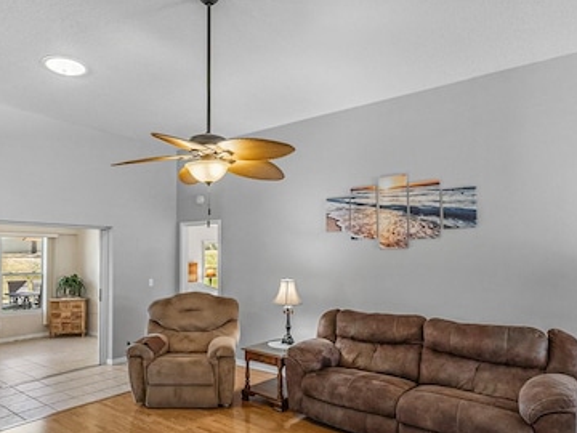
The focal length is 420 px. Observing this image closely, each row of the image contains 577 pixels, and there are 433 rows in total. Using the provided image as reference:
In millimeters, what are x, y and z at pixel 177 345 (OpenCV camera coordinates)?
(-1229, 1422, 4327)

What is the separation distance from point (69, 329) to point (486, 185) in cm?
701

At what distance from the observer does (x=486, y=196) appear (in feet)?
13.5

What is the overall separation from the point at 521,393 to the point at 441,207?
1.88 meters

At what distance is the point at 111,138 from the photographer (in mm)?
5499

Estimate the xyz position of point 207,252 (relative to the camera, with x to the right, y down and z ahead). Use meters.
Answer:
(-1.30, 0.60, 6.48)

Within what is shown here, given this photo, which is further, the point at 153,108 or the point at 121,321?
the point at 121,321

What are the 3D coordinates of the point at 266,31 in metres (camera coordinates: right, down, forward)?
(-0.18, -1.29, 3.23)

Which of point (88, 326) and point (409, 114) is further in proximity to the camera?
point (88, 326)

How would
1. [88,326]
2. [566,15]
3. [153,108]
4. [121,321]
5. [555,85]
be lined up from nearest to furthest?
1. [566,15]
2. [555,85]
3. [153,108]
4. [121,321]
5. [88,326]

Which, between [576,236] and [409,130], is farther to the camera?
[409,130]

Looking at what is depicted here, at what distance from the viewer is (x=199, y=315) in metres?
4.59

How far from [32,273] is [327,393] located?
6.40 m

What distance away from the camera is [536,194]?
3.89m

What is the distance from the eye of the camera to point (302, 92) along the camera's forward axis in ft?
14.5

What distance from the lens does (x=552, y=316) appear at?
12.1ft

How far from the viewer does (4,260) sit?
6.85 metres

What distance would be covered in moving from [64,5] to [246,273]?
11.9 ft

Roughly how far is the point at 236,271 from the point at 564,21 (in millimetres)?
4031

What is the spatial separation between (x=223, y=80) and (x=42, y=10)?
158 centimetres

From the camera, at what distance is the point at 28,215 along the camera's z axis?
454 cm

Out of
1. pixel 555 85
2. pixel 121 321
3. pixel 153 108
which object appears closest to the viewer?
pixel 555 85

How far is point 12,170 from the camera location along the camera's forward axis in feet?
14.6
